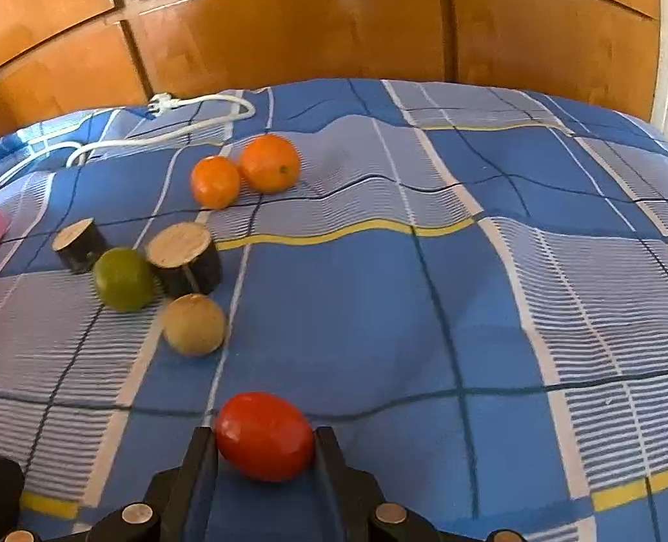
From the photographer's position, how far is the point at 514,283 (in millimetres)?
177

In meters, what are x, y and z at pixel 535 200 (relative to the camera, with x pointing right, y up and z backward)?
(0.135, 0.050, -0.237)

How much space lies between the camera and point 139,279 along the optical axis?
0.572ft

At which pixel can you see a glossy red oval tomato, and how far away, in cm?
[265, 445], 10.1 cm

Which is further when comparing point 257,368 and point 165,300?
point 165,300

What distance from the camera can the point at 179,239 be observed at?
187mm

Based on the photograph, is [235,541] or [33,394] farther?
[33,394]

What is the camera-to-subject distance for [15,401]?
0.14 metres

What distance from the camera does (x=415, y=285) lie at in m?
0.18

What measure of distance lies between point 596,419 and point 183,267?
18.9cm

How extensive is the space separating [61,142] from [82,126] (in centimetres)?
3.9

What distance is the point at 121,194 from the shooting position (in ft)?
0.93

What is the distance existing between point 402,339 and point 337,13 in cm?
42.5

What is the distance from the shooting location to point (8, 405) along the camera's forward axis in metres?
0.13

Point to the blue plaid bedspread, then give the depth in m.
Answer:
(497, 334), 0.155 m

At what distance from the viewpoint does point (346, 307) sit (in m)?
0.17

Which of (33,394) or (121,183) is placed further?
(121,183)

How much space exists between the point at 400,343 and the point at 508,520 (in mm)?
80

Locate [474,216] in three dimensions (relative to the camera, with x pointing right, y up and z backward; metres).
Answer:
(0.083, 0.034, -0.222)
